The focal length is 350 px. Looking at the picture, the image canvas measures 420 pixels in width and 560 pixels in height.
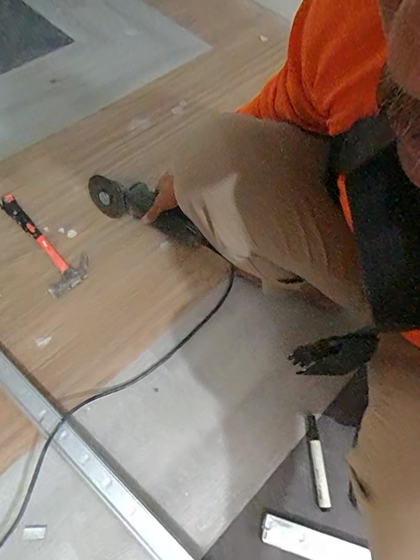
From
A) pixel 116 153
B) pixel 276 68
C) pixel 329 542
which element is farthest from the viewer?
pixel 276 68

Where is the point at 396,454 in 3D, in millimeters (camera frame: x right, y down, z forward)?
(160, 150, 302)

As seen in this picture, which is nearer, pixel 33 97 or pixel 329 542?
pixel 329 542

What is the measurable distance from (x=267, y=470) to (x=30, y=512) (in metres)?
0.375

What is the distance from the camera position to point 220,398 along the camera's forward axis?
63.7cm

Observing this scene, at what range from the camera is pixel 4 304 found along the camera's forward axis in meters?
0.671

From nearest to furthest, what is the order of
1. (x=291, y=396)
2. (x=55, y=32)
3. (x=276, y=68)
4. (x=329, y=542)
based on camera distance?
(x=329, y=542) < (x=291, y=396) < (x=55, y=32) < (x=276, y=68)

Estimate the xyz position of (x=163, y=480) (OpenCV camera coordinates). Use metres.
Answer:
(-0.077, 0.328, 0.562)

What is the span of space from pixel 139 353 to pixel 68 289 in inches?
7.77

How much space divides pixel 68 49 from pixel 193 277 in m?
0.882

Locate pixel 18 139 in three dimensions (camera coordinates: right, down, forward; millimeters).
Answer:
(-559, -410, 1012)

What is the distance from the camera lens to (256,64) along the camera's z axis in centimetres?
110.4

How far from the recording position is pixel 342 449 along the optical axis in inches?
23.71

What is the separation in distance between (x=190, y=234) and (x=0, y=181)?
46.6 cm

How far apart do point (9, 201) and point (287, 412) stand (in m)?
0.719

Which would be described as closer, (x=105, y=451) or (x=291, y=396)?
(x=105, y=451)

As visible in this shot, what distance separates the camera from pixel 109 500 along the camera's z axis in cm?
50.6

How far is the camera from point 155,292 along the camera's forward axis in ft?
2.383

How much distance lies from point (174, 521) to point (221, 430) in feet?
0.507

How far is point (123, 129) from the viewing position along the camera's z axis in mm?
905

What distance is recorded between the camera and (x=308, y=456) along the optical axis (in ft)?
1.912

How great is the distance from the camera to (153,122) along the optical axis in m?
0.932

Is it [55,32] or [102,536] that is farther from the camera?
[55,32]
